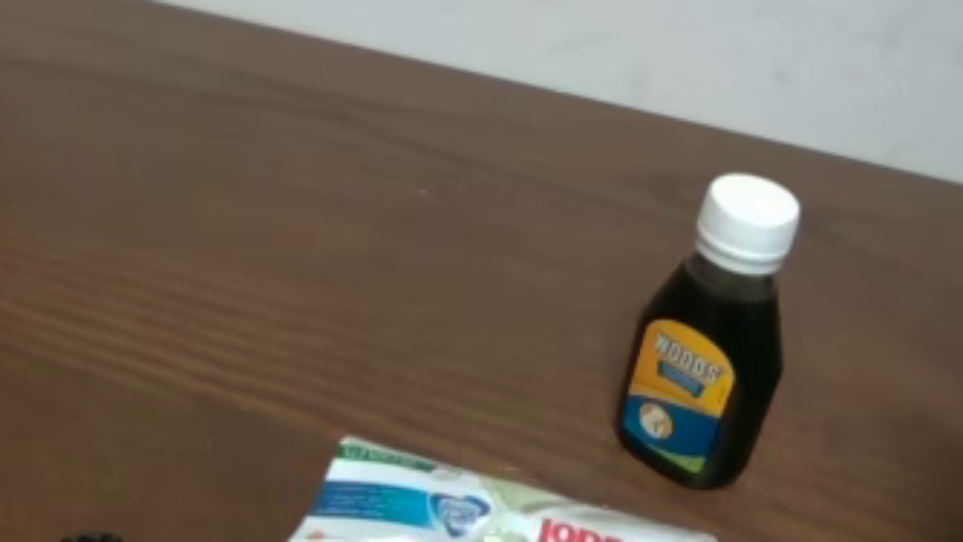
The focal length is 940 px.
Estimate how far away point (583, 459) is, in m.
0.35
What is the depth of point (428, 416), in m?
0.35
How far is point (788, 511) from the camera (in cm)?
33.9
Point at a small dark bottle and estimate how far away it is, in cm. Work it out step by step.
Position in the image: (704, 370)
Edge pixels: (644, 311), (778, 346)
Span in pixels = √((778 - 644)² + (346 - 311)²) = 138 px
Physical span ≈ 4.6 cm
Distance from the camera = focal length × physical span / span in pixels = 940 × 4.6 / 138 = 31.3 cm
